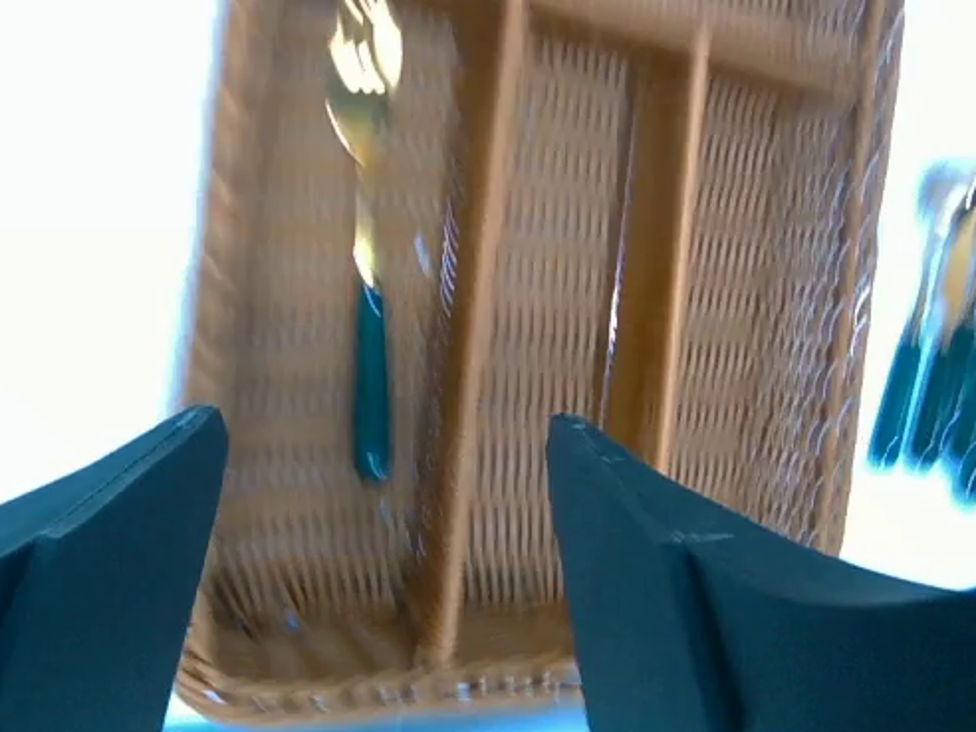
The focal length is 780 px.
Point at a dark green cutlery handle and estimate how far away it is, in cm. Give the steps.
Location: (373, 417)
Edges: (372, 286), (372, 483)
Apparent size = 483 - 286 = 197 px
Real size ~ 8.0 cm
Depth = focal length * real size / apparent size = 780 * 8.0 / 197 = 31.7 cm
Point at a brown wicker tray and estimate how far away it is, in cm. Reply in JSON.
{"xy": [637, 163], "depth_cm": 34.3}
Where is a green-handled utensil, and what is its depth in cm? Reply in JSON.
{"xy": [364, 46], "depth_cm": 31.0}
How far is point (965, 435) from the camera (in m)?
0.46
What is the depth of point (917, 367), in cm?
44.2
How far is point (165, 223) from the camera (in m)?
0.30
